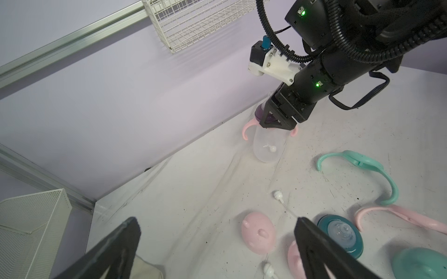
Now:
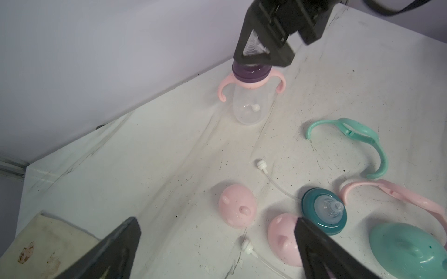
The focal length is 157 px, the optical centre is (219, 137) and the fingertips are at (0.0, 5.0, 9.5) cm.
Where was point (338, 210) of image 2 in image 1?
[347, 231]
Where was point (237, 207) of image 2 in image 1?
[256, 230]
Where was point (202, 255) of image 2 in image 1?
[229, 277]
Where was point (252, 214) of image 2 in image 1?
[271, 239]
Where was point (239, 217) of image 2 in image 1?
[259, 239]
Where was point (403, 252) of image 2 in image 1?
[420, 274]
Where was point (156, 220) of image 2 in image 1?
[190, 245]
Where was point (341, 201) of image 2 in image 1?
[354, 226]
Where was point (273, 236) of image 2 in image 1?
[290, 258]
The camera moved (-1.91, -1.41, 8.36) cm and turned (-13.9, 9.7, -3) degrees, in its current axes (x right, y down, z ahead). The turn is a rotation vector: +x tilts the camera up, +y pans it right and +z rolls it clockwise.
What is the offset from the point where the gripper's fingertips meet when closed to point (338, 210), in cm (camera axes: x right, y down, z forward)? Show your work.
In image 1: (347, 231)
Lens distortion: small
Without the rotation = (347, 231) rotated by (13.9, -9.7, 3) degrees = (295, 183)
Disparity in x = 295 − 338 = -43 px
Pixels from centre = 295 − 219 = 76 px
Depth = (focal length × move right − pixels from centre × move ahead) / disparity = (157 × (-1.91) − 76 × 8.36) / (-43) = (-299.87 − 635.36) / (-43) = -935.23 / (-43) = 21.7 cm
Right of the camera ≈ 16.4 cm
Down from the camera ≈ 9.4 cm
Offset = (right, down, depth) − fingertips = (16.4, 9.4, 21.7) − (0.0, 5.0, 9.5) = (16.4, 4.4, 12.2) cm
Is that point where the fingertips would close? no
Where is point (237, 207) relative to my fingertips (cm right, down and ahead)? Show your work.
In image 1: (256, 230)
Lens distortion: small, but non-square pixels can throw off triangulation
Depth by eye ≈ 24.6 cm
Right of the camera ≈ 2.8 cm
Down from the camera ≈ 10.3 cm
Offset = (right, down, depth) − fingertips = (2.8, 10.3, 24.6) − (0.0, 5.0, 9.5) = (2.8, 5.3, 15.1) cm
Is that point where the fingertips would close? no
